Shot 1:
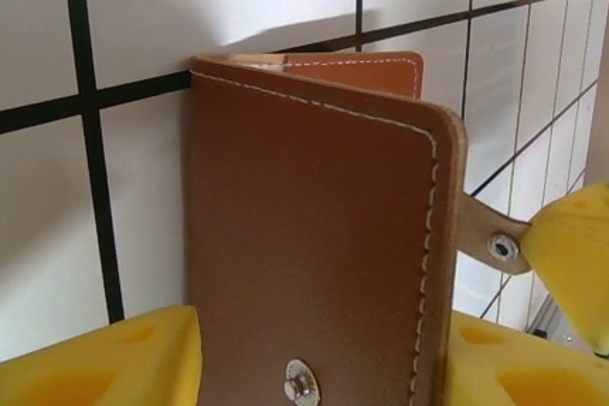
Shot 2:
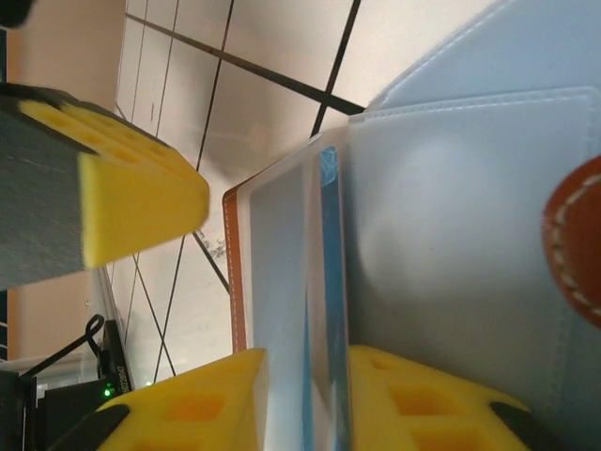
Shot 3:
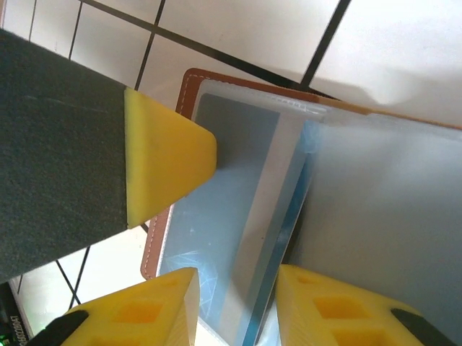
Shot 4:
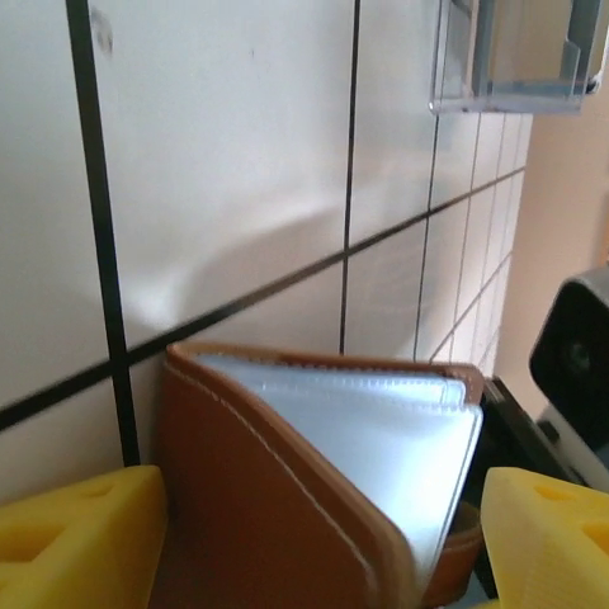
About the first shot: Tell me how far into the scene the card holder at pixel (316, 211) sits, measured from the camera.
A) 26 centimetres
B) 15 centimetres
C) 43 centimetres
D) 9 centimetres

D) 9 centimetres

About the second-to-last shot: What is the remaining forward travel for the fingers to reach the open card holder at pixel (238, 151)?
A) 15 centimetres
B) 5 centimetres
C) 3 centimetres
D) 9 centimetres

C) 3 centimetres

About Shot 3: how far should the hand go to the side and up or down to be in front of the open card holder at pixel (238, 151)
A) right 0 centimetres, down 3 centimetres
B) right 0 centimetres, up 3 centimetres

B) right 0 centimetres, up 3 centimetres

